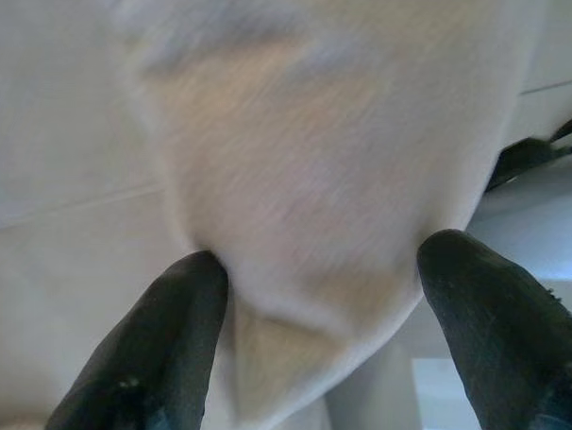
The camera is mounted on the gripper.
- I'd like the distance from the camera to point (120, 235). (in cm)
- Maybe 26.3 cm.
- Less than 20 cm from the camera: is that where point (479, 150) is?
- Yes.
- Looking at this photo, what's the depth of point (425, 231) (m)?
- Roughly 0.094 m.
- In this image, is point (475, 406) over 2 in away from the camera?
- Yes.
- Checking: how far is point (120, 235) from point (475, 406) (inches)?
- I get 9.5 in.
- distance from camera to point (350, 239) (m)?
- Roughly 0.091 m from the viewpoint.
